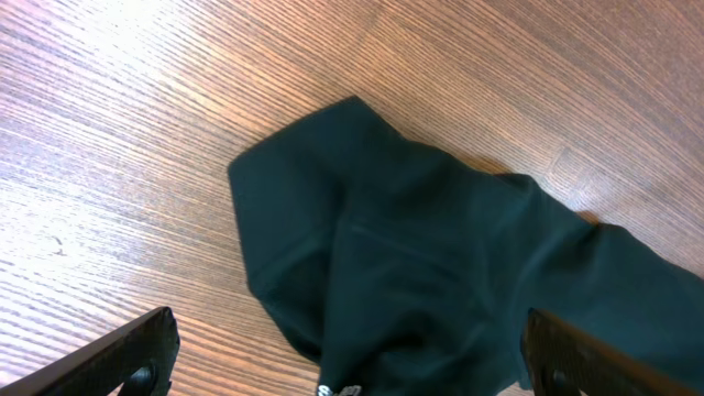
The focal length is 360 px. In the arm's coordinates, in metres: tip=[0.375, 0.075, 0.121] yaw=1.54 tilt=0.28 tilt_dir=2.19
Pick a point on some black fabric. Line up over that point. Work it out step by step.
Black fabric: at (407, 248)
Spot straight below the gripper: (303, 193)
Error right in the image ≈ 0.069 m
Error up in the image ≈ -0.042 m
Image right, in the arm's axes = (cos(yaw), sin(yaw)) = (cos(1.54), sin(1.54)) = (0.031, 1.000)
Image up, in the arm's axes = (-sin(yaw), cos(yaw)) = (-1.000, 0.031)
Move = error right × image right + error up × image up = 0.069 × (0.031, 1.000) + (-0.042) × (-1.000, 0.031) = (0.044, 0.068) m
Target = tip + move = (0.375, 0.075) + (0.044, 0.068) = (0.419, 0.143) m
Length of the move = √(0.044² + 0.068²) = 0.081 m
Lined up before moving (within 0.02 m)? 0.081 ≥ 0.02, so no
